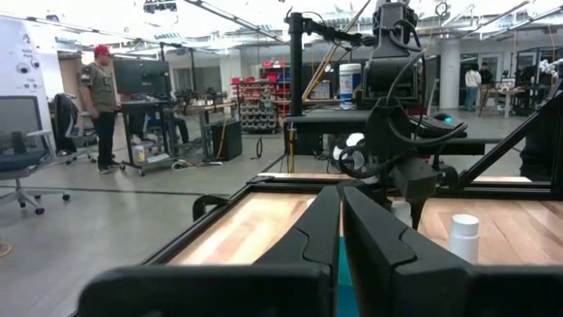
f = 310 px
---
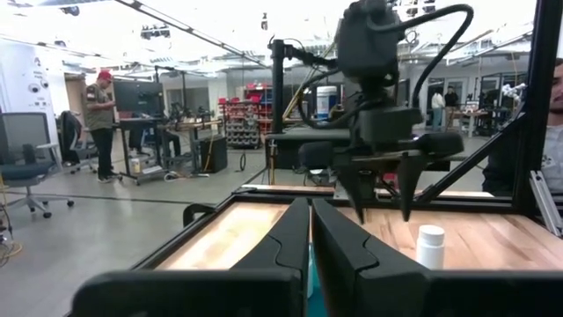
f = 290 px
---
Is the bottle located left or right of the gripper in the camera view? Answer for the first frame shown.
Right
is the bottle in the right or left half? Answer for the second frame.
Right
